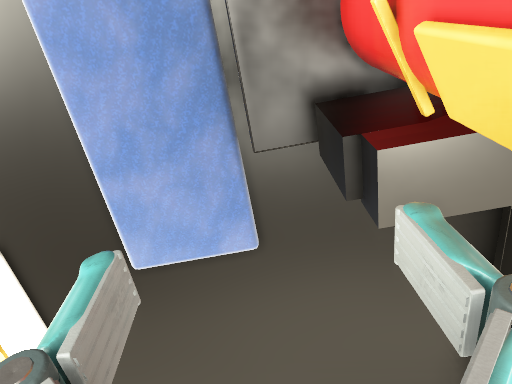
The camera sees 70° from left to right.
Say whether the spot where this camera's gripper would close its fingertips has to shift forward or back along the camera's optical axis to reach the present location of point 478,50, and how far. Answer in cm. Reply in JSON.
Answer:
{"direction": "back", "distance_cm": 3.7}

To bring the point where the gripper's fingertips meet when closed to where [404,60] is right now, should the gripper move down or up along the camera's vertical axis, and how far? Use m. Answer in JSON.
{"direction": "up", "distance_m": 0.081}

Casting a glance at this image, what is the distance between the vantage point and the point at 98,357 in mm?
104

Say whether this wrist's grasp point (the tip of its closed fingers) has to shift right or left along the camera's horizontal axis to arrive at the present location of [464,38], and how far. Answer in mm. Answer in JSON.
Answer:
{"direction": "right", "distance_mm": 55}

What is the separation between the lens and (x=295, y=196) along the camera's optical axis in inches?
12.86

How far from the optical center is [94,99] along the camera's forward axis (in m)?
0.266

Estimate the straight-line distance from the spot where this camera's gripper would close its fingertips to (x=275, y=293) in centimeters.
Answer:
25.7

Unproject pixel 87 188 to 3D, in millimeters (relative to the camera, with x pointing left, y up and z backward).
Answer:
(143, 3, -311)

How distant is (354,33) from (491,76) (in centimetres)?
13.8

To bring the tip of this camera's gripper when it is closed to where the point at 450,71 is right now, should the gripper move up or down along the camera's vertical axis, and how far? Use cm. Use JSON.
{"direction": "up", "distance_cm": 6.2}

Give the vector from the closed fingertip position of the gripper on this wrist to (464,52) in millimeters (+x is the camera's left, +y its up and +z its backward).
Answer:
(-57, 63, 29)

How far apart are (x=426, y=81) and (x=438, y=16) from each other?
3.8 cm

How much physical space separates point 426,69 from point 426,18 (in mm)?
21

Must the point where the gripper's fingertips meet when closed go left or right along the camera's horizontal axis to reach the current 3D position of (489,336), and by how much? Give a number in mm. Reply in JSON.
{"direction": "right", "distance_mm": 47}

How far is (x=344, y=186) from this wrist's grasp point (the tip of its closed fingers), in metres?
0.097

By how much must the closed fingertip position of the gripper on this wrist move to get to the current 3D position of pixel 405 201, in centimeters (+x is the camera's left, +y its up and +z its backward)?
(-7.5, 1.8, -5.4)

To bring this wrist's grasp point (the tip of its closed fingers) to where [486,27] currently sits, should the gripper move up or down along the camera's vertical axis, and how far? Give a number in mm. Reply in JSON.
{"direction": "up", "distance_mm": 66}

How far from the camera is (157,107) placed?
0.272m

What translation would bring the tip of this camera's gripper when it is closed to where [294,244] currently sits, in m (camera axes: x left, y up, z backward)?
(-0.034, -0.027, -0.216)

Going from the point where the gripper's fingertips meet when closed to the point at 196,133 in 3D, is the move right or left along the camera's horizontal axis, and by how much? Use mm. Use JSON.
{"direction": "left", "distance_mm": 48}
